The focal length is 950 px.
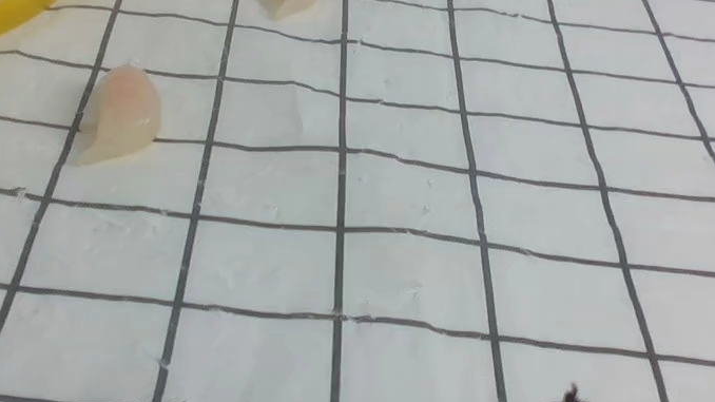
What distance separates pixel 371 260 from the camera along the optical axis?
0.314 metres

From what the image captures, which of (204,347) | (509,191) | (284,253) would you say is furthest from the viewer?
(509,191)

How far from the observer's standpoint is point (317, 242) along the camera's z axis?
0.317 metres

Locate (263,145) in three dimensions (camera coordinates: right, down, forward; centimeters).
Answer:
(-3.5, -2.1, 35.3)

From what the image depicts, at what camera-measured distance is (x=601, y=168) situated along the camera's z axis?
0.373 m

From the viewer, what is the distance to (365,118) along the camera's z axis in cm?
37.6

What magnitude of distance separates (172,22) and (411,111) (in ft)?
0.367

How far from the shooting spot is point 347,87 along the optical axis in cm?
39.1

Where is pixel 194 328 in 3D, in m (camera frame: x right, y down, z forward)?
(-0.048, 0.038, 0.280)

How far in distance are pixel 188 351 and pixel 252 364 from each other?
1.9 centimetres

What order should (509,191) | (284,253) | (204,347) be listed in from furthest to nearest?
(509,191)
(284,253)
(204,347)

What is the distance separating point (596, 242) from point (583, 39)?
140 mm

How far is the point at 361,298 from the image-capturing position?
300 millimetres

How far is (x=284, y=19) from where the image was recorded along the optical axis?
424 millimetres

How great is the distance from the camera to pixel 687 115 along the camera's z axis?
409mm

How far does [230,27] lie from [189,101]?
5.9 centimetres

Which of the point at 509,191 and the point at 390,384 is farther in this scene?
the point at 509,191

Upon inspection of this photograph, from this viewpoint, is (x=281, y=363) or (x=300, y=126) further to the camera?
(x=300, y=126)

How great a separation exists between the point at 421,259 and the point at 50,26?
7.47 inches

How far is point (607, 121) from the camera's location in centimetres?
39.8

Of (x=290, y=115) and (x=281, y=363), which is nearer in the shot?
(x=281, y=363)

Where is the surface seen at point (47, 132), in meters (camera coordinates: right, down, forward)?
(-0.111, -0.025, 0.341)

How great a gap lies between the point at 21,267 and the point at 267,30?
0.171 metres
